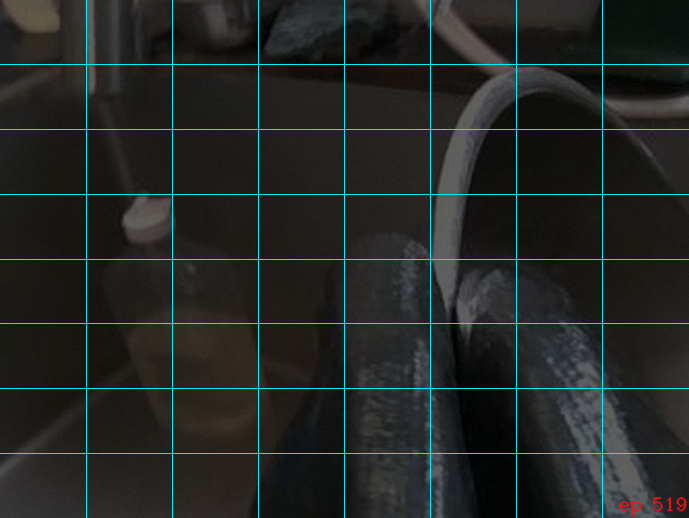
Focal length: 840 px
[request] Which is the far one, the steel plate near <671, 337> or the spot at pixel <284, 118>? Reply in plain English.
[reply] It would be the spot at pixel <284, 118>.
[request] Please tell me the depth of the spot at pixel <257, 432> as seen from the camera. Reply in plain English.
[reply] 53.9 centimetres from the camera.
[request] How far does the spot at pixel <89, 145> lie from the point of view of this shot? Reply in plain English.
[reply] Roughly 54.7 centimetres from the viewpoint.
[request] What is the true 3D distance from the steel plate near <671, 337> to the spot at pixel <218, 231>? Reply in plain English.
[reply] I get 36.9 centimetres.
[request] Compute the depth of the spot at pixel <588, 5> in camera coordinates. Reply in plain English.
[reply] It's roughly 39.4 centimetres from the lens.
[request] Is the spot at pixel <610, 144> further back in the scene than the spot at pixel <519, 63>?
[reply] no
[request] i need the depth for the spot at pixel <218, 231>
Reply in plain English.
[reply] The spot at pixel <218, 231> sits about 53.8 centimetres away.
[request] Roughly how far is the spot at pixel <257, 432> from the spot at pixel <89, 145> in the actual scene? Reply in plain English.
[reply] I get 21.6 centimetres.
